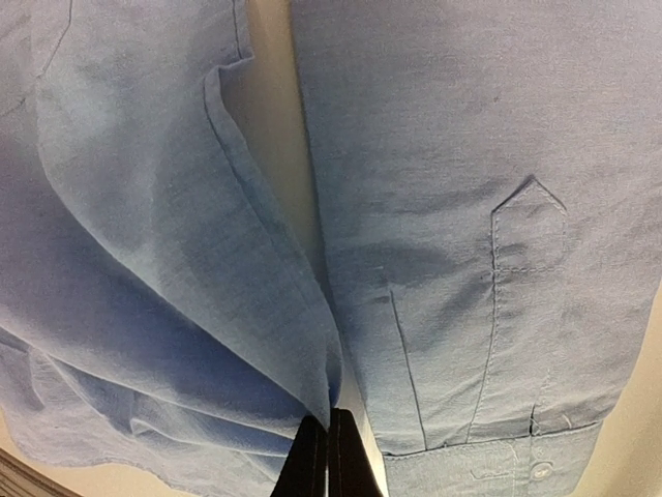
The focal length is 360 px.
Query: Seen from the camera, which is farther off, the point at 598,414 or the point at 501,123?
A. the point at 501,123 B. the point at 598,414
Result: B
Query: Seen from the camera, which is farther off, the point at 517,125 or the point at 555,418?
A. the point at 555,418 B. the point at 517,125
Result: A
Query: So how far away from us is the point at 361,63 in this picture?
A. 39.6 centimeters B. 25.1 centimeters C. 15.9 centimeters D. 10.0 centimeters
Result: D
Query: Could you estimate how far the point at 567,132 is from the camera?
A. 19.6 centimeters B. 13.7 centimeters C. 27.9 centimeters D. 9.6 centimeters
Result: D
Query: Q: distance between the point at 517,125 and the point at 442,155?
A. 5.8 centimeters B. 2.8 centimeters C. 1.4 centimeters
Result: B
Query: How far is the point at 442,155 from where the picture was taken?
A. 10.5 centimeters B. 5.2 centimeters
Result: A
